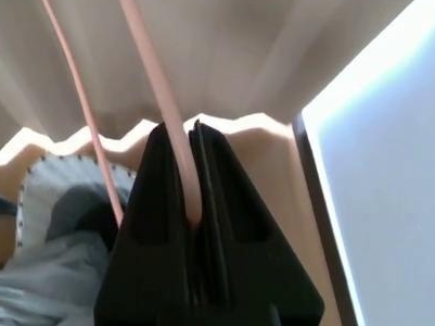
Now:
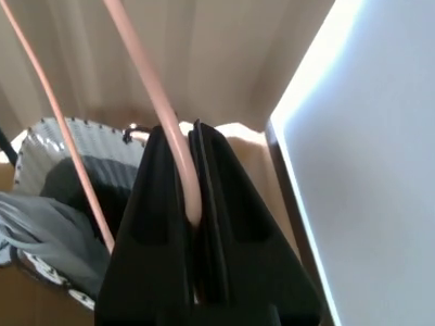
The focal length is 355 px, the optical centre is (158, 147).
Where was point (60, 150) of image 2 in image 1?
[68, 178]
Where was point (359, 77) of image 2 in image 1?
[433, 104]
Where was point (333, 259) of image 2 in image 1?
[369, 282]
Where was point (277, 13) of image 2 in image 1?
[328, 5]
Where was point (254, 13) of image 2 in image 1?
[301, 7]
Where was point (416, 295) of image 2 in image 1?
out of view
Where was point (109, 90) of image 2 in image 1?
[117, 88]
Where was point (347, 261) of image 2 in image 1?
[387, 292]
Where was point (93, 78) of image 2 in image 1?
[100, 78]
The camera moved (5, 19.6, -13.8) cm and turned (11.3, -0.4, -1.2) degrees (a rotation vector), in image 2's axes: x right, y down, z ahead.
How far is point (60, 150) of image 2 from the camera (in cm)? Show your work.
In image 1: (68, 178)
Lens distortion: small
Corrected for the turn = (68, 178) rotated by (-11.3, 0.4, 1.2) degrees = (66, 249)
Parallax in y = 249 - 150 = 99 px
Pixels from centre = 249 - 147 = 102 px
Depth = (focal length * move down - pixels from centre * move ahead) / parallax = (355 * 19.6 - 102 * (-13.8)) / 99 = (6958 - (-1407.6)) / 99 = 8365.6 / 99 = 84.5 cm
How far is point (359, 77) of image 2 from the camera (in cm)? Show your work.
In image 1: (433, 104)
Lens distortion: too large to triangulate
Depth ~ 71.9 cm
